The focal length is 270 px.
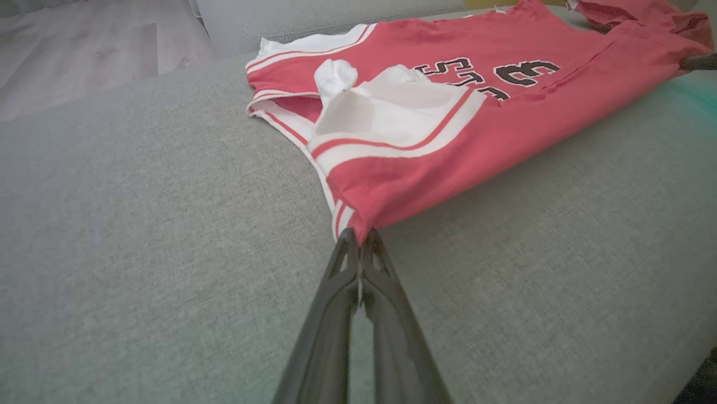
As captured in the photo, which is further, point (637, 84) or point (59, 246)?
point (637, 84)

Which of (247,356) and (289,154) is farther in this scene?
(289,154)

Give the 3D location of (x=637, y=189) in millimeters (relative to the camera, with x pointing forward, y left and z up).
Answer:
(179, -191, 17)

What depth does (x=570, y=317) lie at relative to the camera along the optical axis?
0.428 ft

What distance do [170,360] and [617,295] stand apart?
0.716 ft

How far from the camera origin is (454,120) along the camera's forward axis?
6.50 inches

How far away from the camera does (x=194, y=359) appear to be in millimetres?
113

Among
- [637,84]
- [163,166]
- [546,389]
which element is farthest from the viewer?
[637,84]

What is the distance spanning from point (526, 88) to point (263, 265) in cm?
24.5

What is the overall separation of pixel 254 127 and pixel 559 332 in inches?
8.92

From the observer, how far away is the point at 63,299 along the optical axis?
12.6 centimetres

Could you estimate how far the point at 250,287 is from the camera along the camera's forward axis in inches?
5.18

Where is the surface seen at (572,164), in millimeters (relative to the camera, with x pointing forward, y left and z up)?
(188, -150, 35)

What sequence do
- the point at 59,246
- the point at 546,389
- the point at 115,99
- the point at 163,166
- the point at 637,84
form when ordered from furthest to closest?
the point at 115,99 → the point at 637,84 → the point at 163,166 → the point at 59,246 → the point at 546,389

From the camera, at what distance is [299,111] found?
211 millimetres

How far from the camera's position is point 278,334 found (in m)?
0.120

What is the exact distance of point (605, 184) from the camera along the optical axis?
0.180m

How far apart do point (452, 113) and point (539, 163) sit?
74 millimetres

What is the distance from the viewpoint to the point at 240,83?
25.5 cm

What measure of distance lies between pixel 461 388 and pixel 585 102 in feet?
0.733

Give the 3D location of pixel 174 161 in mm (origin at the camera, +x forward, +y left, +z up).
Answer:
(184, 125, 36)

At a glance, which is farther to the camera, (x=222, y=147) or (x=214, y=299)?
(x=222, y=147)

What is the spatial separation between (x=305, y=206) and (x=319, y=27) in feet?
1.603
